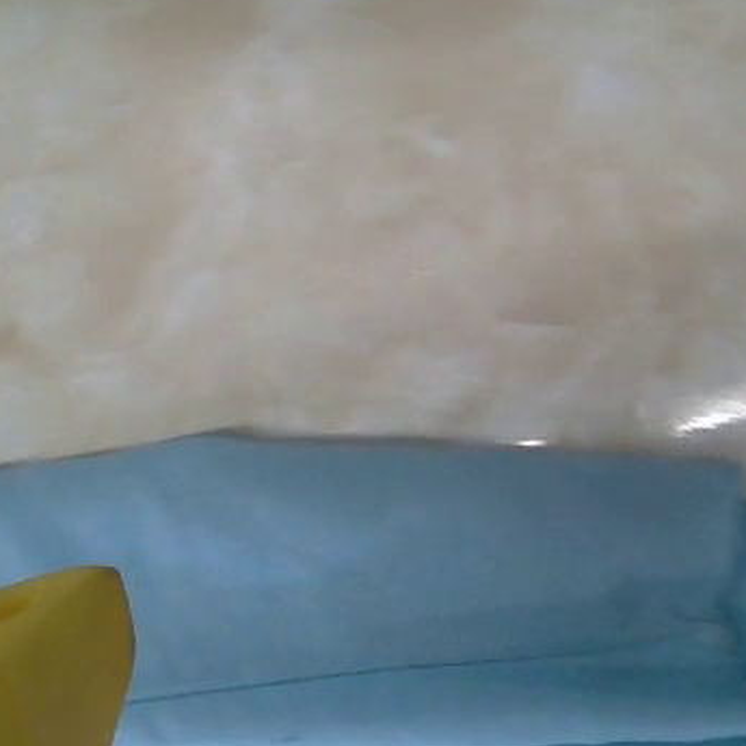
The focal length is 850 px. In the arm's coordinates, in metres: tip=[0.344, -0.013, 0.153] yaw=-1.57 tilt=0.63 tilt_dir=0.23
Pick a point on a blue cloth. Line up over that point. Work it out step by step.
Blue cloth: at (370, 619)
Spot straight below the gripper: (543, 506)
Error right in the image ≈ -0.043 m
Error up in the image ≈ -0.028 m
Image right, in the arm's axes = (cos(yaw), sin(yaw)) = (cos(-1.57), sin(-1.57)) = (0.001, -1.000)
Image up, in the arm's axes = (-sin(yaw), cos(yaw)) = (1.000, 0.001)
Move = error right · image right + error up · image up = -0.043 · (0.001, -1.000) + (-0.028) · (1.000, 0.001) = (-0.028, 0.043) m
New position = tip + move = (0.344, -0.013) + (-0.028, 0.043) = (0.316, 0.030) m
Length of the move = √((-0.028)² + 0.043²) = 0.051 m
Lined up to begin with (within 0.02 m)? 0.051 ≥ 0.02, so no
